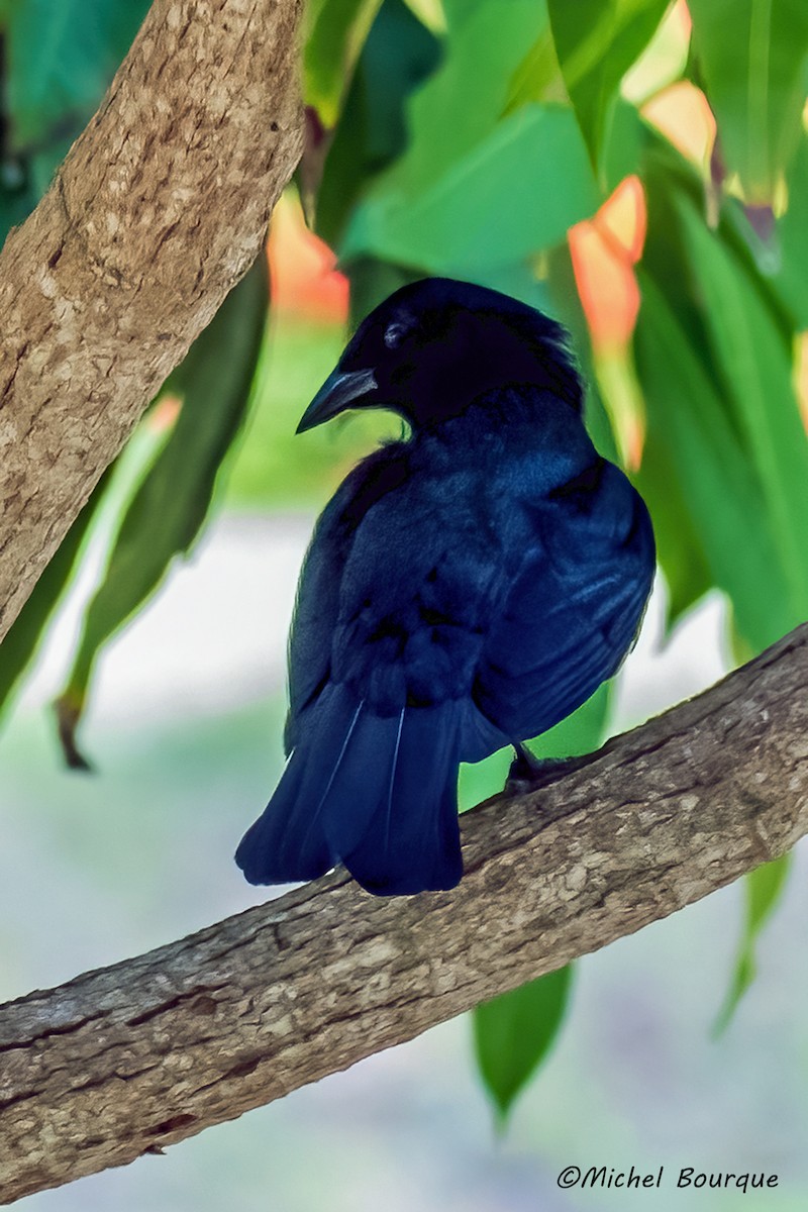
Input: Where along the depth axis is the green leaf @ x=174, y=478, counting from the camera?
Output: About 69.0cm
Input: The black bird @ x=444, y=588 is how far from the green leaf @ x=174, y=478?
Output: About 19.4cm
Input: Would the black bird @ x=444, y=588 make it through a 10cm-wide passage? Answer yes or no.
Output: Yes
Input: From the camera, how far is the black bird @ x=444, y=588?
Output: About 52.1cm
